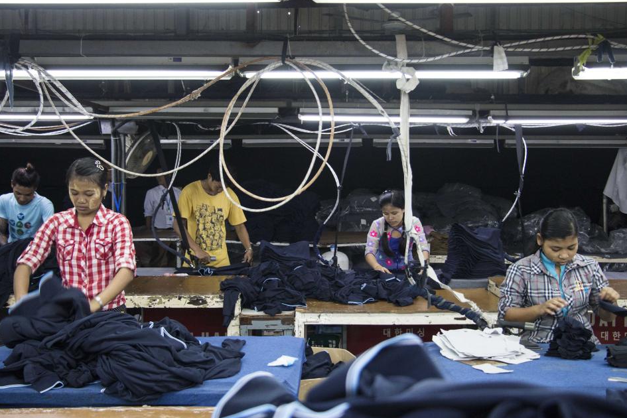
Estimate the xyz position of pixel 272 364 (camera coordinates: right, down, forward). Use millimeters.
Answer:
(-175, 663, 2490)

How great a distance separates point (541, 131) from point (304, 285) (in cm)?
440

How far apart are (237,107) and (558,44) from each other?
276 centimetres

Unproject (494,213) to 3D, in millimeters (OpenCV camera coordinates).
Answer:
(2464, 68, 7994)

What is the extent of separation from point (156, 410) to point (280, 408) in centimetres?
133

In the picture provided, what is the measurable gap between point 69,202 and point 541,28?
21.9ft

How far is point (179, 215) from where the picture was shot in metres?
5.16

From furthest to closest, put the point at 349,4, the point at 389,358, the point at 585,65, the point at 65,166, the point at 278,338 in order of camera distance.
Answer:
the point at 65,166 > the point at 349,4 > the point at 585,65 > the point at 278,338 > the point at 389,358

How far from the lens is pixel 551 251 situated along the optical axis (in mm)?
2971

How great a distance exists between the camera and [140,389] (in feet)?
7.00

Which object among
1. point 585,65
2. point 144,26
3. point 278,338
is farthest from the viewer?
point 144,26

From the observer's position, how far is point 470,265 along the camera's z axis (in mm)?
4956

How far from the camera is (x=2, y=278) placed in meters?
4.37

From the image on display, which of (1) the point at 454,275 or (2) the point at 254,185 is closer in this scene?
(1) the point at 454,275

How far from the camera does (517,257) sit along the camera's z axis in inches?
255

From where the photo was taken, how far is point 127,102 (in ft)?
16.8

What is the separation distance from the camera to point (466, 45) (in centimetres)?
370

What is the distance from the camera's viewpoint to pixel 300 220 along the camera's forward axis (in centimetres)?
782

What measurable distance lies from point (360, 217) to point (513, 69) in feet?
14.6

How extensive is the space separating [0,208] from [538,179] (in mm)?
6893

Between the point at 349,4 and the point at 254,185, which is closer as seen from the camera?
the point at 349,4

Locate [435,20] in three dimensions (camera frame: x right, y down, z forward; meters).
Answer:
(1.35, -2.08, 6.52)

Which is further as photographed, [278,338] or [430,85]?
[430,85]
